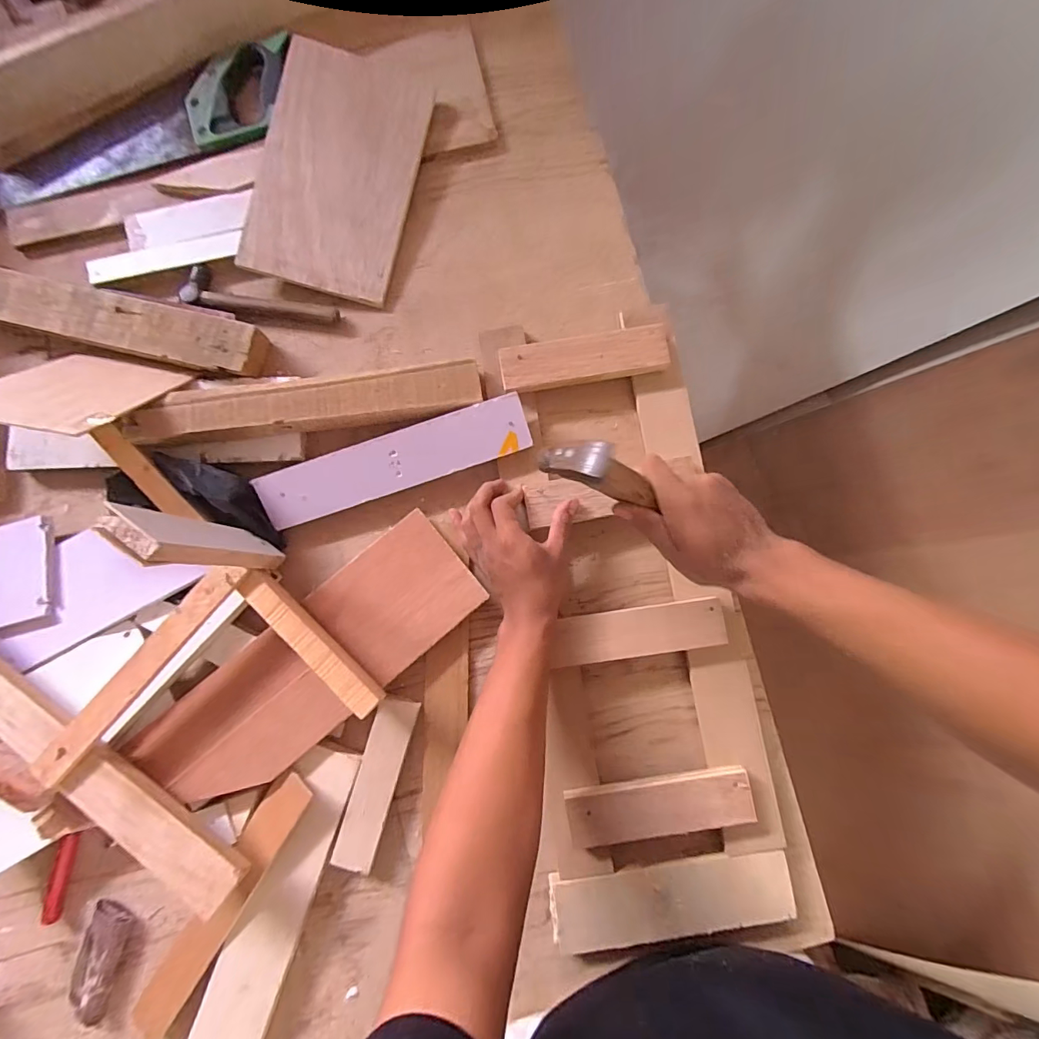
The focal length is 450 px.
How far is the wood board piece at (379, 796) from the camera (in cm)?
48.0
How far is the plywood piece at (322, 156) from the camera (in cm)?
53.9
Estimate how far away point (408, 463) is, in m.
0.498
